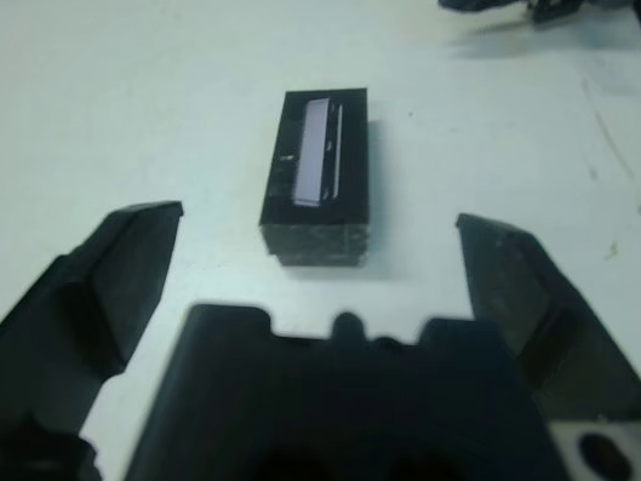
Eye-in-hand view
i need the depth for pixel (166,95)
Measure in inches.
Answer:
Depth: 11.5 inches.
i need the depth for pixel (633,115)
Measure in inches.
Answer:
Depth: 9.3 inches.
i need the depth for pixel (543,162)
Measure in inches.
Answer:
Depth: 9.0 inches.
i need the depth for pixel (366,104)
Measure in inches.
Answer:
Depth: 8.8 inches.
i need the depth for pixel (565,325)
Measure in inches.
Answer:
Depth: 2.7 inches.
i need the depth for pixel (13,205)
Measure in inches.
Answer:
Depth: 10.3 inches.
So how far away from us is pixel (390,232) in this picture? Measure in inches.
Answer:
Around 8.6 inches.
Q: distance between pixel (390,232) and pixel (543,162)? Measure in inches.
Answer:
Roughly 4.3 inches in a straight line.
